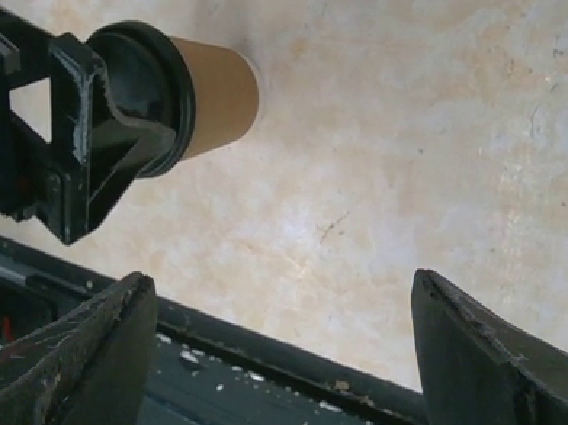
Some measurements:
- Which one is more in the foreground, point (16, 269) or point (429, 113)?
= point (429, 113)
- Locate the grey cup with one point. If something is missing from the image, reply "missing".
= missing
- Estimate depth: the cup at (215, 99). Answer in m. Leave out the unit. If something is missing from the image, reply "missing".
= 0.366
